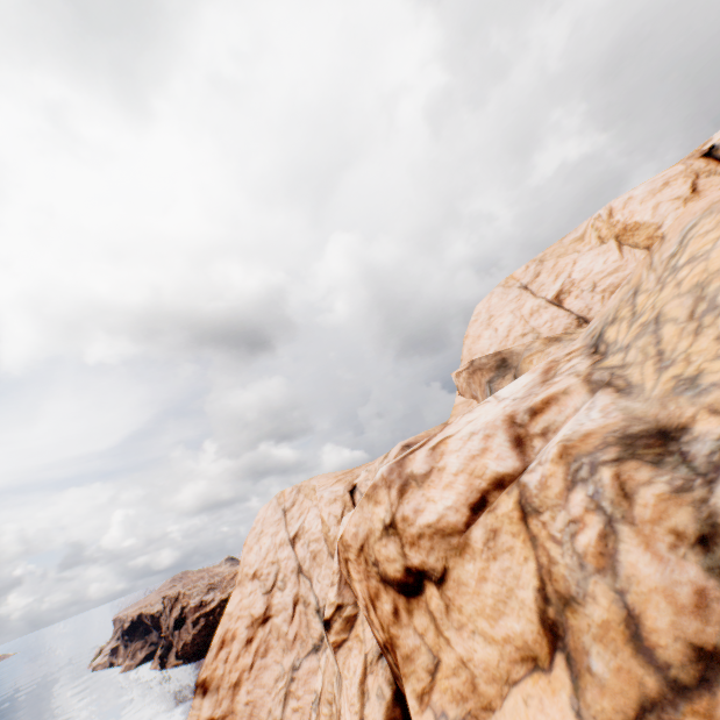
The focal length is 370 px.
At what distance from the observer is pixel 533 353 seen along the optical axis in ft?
90.5

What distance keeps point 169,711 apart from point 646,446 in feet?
296

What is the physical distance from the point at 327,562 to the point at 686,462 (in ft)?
120

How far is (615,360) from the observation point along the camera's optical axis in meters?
11.3

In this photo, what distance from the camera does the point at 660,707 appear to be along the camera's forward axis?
6.63 meters

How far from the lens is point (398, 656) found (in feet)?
42.9

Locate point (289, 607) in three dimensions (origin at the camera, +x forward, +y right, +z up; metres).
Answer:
(40.14, -7.69, -27.05)

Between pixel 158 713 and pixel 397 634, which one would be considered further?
pixel 158 713

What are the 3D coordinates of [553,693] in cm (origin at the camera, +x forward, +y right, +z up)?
(825, 433, -750)

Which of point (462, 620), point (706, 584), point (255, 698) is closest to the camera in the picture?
point (706, 584)

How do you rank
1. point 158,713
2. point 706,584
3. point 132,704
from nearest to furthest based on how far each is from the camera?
point 706,584 → point 158,713 → point 132,704

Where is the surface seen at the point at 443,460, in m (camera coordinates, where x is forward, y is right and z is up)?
(12.96, 2.94, -3.53)

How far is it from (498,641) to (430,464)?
5.19 m

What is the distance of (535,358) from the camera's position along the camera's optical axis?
1053 inches

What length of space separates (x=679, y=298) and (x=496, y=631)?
1029 cm

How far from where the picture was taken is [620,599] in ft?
25.3

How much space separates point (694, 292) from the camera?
31.3 ft

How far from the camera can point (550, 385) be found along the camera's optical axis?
487 inches

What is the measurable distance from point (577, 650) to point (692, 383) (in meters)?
6.54

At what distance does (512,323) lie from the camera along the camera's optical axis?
35278mm

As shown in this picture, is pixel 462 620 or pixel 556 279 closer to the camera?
pixel 462 620

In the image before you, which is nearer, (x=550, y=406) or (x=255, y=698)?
(x=550, y=406)

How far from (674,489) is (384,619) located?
1089 cm
